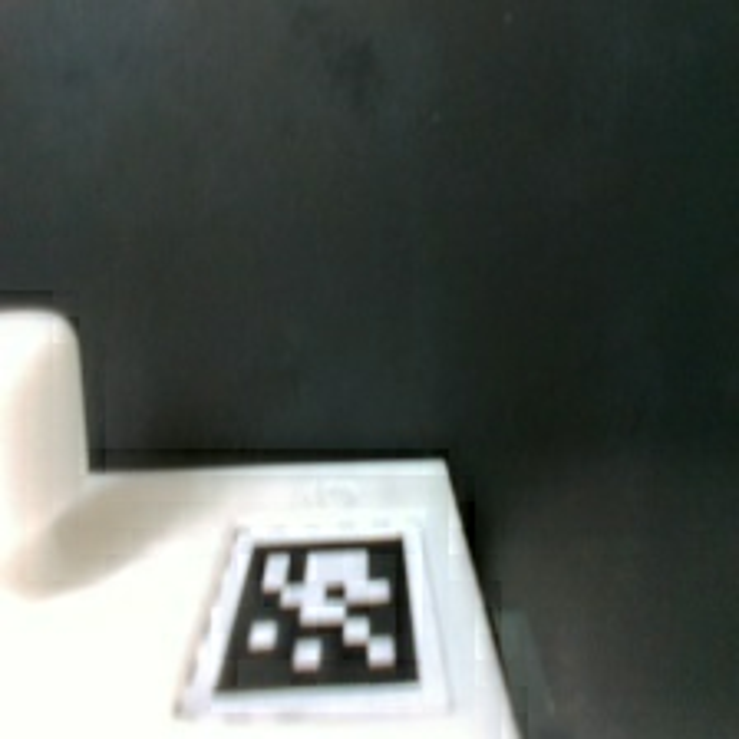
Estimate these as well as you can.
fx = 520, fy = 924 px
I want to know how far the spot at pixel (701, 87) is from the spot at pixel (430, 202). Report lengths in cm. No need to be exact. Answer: approximately 4 centimeters
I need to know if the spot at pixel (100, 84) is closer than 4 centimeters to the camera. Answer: no
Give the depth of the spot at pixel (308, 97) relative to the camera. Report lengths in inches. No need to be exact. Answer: approximately 3 inches
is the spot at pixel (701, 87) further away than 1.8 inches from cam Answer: yes
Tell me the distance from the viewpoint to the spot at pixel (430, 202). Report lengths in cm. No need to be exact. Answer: approximately 9 centimeters
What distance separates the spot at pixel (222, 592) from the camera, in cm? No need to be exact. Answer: approximately 6 centimeters
